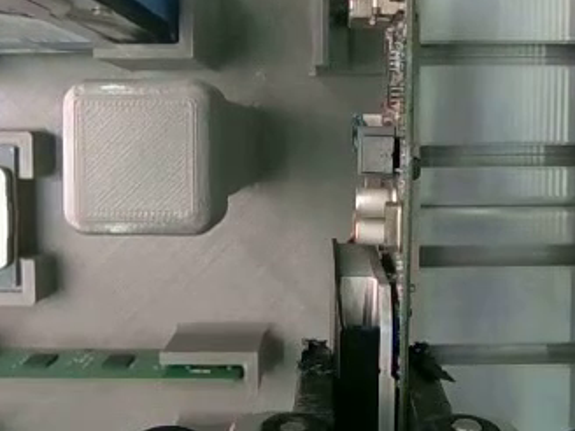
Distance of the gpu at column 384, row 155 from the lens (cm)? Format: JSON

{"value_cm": 14.6}

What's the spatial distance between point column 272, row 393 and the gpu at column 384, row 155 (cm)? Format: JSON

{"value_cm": 15.6}

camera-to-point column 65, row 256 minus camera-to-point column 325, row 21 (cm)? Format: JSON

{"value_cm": 5.7}

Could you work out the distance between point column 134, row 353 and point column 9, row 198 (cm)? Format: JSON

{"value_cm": 7.4}

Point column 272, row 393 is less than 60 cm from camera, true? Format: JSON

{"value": true}

